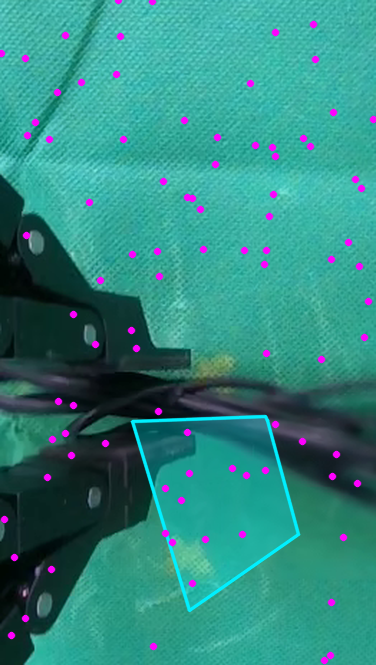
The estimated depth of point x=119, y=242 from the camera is 17.0 cm.
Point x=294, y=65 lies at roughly 15.9 cm from the camera.
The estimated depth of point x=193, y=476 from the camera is 17.8 cm.
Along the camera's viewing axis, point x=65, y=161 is 16.9 cm out.
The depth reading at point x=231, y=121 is 16.2 cm.
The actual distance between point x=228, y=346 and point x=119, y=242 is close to 4.1 cm.
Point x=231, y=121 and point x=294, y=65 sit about 2.0 cm from each other.
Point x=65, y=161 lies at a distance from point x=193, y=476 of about 9.4 cm.
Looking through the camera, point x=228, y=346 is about 17.1 cm away.
